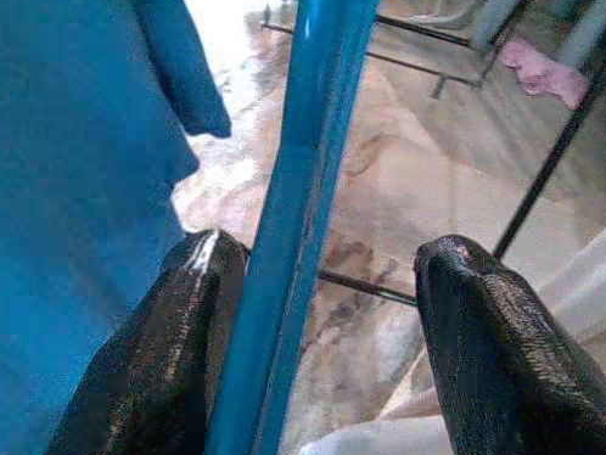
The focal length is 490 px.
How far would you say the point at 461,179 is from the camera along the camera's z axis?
1.045 meters

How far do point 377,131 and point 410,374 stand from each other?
0.519m

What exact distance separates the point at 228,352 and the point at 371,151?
1.012m

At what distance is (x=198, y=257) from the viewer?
0.263 feet

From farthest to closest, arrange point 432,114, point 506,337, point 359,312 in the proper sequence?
point 432,114 → point 359,312 → point 506,337

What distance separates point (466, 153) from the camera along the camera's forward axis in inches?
42.59

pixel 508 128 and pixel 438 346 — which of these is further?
pixel 508 128

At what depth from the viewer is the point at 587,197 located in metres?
1.067

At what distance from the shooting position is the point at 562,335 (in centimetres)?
6.6

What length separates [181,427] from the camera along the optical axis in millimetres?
62

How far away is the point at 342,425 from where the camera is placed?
0.775 m

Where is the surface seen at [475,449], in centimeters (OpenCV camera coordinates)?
(2.5, 3.2, 7.2)

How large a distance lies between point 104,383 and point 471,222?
1003 millimetres

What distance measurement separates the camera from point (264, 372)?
67 mm

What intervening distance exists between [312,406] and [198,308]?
764mm

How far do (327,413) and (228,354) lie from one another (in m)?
0.768

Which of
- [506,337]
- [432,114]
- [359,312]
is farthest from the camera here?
[432,114]

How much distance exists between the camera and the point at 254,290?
0.238ft

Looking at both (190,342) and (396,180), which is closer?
(190,342)

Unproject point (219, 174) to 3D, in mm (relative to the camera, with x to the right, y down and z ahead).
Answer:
(-165, -104, 978)

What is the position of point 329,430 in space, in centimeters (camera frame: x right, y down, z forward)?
(4.0, 31.7, 77.0)

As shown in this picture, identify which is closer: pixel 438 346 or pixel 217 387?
pixel 217 387

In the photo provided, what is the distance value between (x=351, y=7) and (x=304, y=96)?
1.6 centimetres
